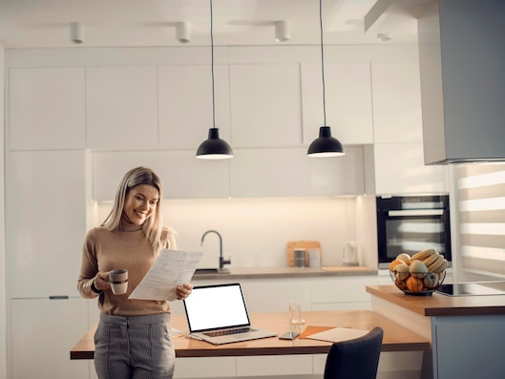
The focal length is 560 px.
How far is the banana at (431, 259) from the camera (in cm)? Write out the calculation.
Opposite edges: (424, 264), (438, 253)
Physical size ~ 9.2 cm
Apparent size = sqrt((438 - 424)**2 + (264 - 253)**2) = 18 px
Depth = focal length * physical size / apparent size = 560 * 9.2 / 18 = 286.2 cm
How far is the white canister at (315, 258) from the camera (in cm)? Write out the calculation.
Opposite edges: (314, 248), (315, 268)
Physical size ~ 17.5 cm
Apparent size = sqrt((315 - 314)**2 + (268 - 248)**2) = 20 px
Depth = focal length * physical size / apparent size = 560 * 17.5 / 20 = 490.0 cm
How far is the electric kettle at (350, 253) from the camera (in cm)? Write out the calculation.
Opposite edges: (351, 241), (351, 265)
Physical size ~ 22.2 cm
Apparent size = 265 - 241 = 24 px
Depth = focal length * physical size / apparent size = 560 * 22.2 / 24 = 518.0 cm
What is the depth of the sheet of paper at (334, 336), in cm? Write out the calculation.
Opposite edges: (310, 339), (365, 330)
Physical size ~ 25.9 cm
Apparent size = sqrt((365 - 310)**2 + (339 - 330)**2) = 56 px
Depth = focal length * physical size / apparent size = 560 * 25.9 / 56 = 259.0 cm
